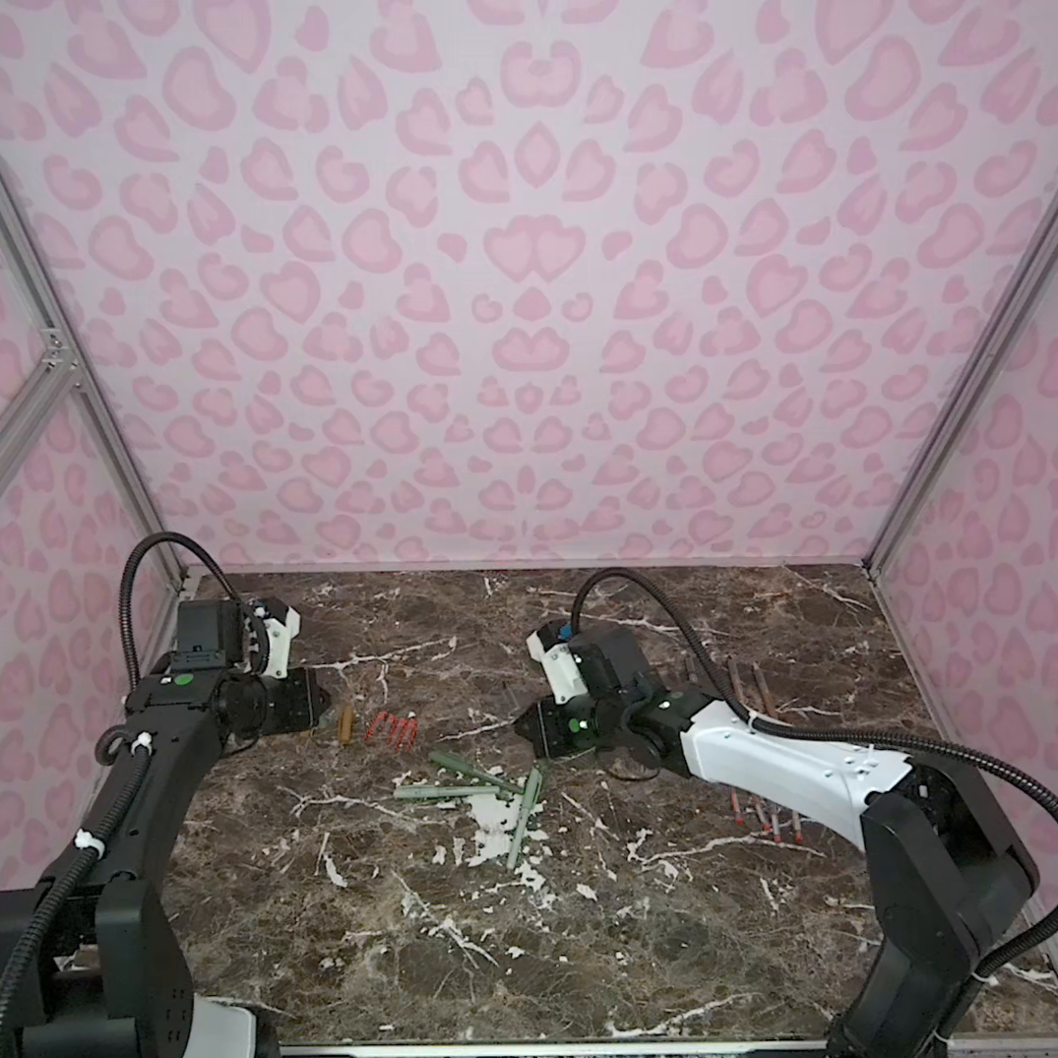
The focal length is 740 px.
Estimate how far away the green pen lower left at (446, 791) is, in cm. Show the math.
Opposite edges: (394, 791), (498, 791)
Real size ≈ 13.7 cm
Size in pixels = 498 - 394 = 104 px
Distance from the camera = focal length · real size / size in pixels = 740 · 13.7 / 104 = 97.5 cm
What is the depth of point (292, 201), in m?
0.849
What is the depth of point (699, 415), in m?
1.063
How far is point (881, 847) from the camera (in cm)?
47.9
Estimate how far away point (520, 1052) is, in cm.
78.3
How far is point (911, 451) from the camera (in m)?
1.111
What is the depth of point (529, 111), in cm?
78.6
